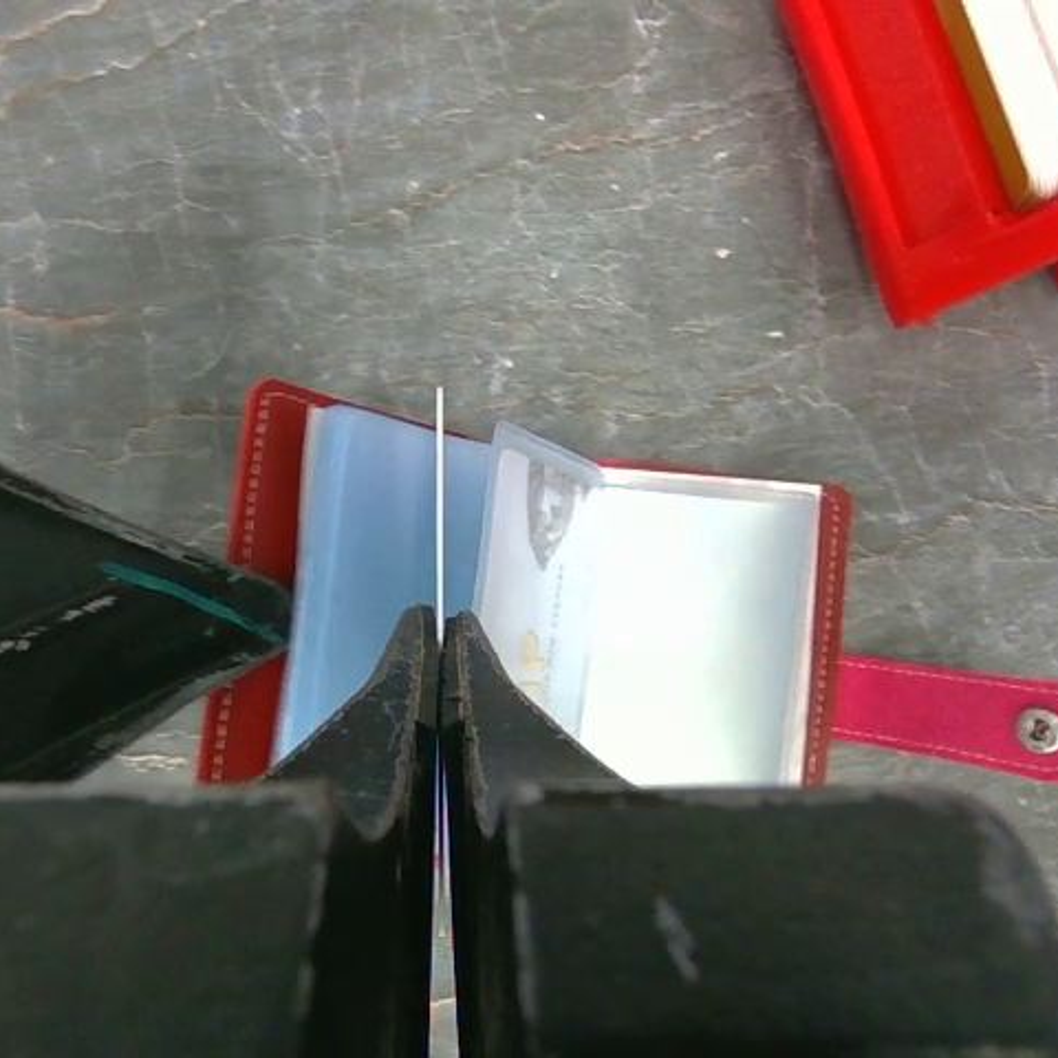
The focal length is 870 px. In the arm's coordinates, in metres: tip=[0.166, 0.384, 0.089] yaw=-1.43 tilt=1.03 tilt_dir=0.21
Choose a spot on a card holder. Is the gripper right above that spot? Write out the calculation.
Card holder: at (1032, 728)
Going straight down, the gripper lands at: (477, 641)
Offset right in the image: about 0.132 m
Offset up in the image: about -0.023 m
Image right, in the arm's axes = (cos(yaw), sin(yaw)) = (cos(-1.43), sin(-1.43)) = (0.140, -0.990)
Image up, in the arm's axes = (-sin(yaw), cos(yaw)) = (0.990, 0.140)
Move = offset right * image right + offset up * image up = 0.132 * (0.140, -0.990) + (-0.023) * (0.990, 0.140) = (-0.004, -0.134) m
Target = tip + move = (0.166, 0.384) + (-0.004, -0.134) = (0.162, 0.250) m
Distance to move = sqrt((-0.004)^2 + (-0.134)^2) = 0.134 m
Lined up (within 0.02 m)? 0.134 >= 0.02, so no
